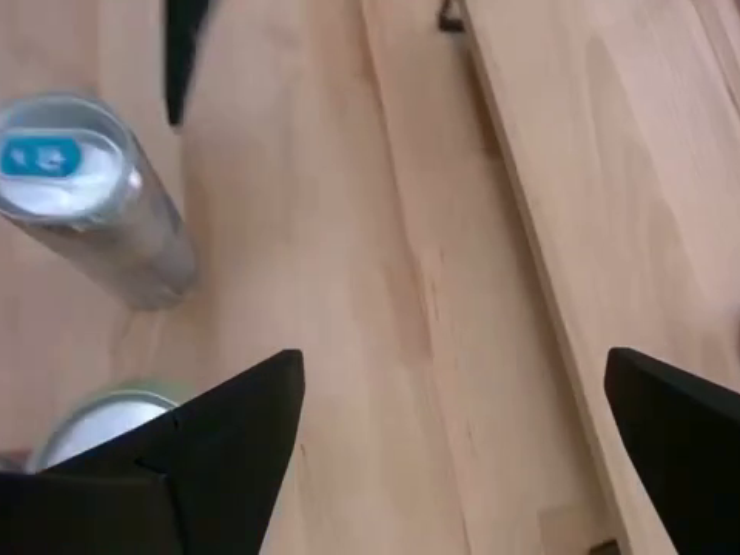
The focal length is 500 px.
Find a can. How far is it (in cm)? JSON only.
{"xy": [63, 174], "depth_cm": 17.0}
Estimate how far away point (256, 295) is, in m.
0.304
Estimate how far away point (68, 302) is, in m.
0.280
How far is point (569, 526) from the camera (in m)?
0.307
